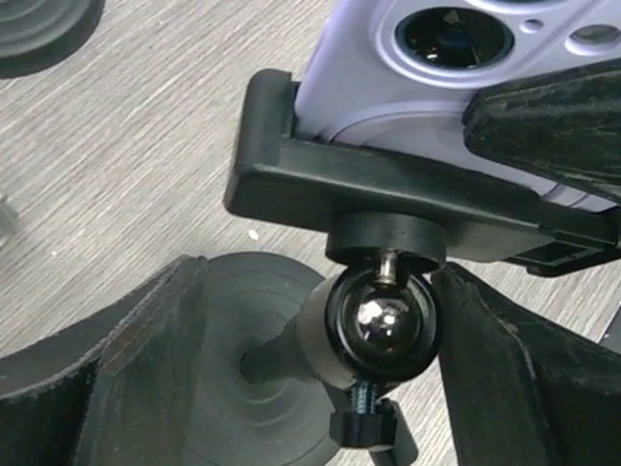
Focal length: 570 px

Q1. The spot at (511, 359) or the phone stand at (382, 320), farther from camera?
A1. phone stand at (382, 320)

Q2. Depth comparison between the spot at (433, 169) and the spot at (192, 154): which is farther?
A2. spot at (192, 154)

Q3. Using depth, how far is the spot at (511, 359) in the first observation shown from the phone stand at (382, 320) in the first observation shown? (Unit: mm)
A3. 33

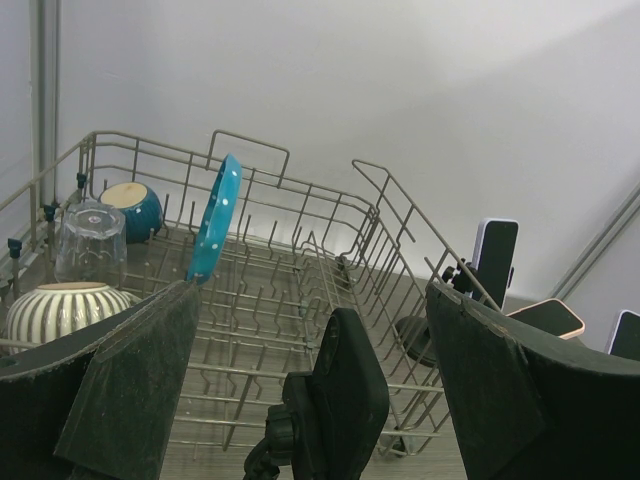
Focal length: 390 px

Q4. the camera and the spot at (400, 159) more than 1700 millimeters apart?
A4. no

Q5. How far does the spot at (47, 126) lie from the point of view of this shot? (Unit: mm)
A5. 633

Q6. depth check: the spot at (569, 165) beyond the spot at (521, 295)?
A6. no

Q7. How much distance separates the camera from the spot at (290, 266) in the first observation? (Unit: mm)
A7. 290

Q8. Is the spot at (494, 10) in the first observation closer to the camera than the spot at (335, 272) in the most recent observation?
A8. yes

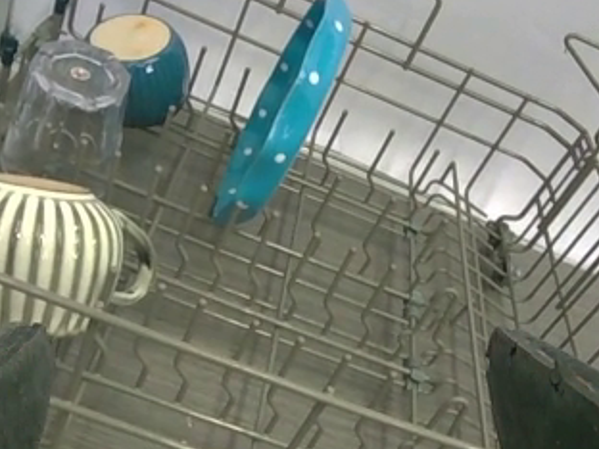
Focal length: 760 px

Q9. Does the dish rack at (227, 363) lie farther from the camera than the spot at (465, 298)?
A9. no

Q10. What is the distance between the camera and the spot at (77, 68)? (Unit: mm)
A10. 510

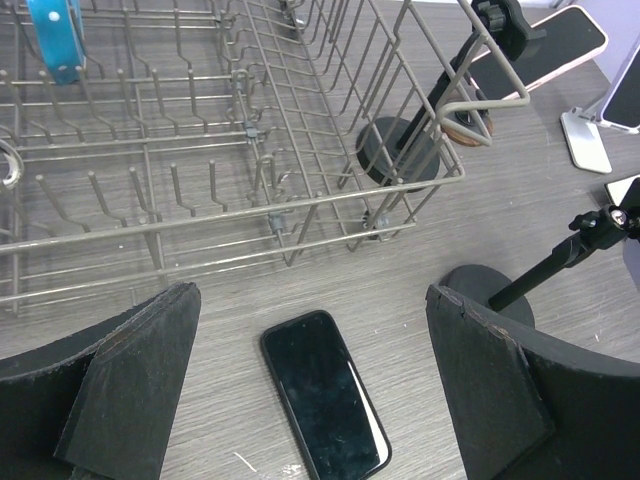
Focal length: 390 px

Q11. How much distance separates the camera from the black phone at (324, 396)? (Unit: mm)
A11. 352

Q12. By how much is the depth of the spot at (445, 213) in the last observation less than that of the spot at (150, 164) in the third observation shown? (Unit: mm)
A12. 164

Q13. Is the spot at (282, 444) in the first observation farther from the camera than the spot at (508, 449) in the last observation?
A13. yes

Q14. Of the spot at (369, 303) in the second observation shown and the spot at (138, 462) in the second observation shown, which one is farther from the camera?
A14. spot at (369, 303) in the second observation shown

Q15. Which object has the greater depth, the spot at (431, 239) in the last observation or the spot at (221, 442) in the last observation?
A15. spot at (431, 239) in the last observation

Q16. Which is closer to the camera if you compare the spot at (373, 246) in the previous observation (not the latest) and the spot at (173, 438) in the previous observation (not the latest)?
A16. spot at (173, 438) in the previous observation (not the latest)

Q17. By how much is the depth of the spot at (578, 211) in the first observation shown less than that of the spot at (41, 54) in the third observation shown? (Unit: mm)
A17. 388

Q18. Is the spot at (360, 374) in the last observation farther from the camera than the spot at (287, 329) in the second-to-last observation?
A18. no

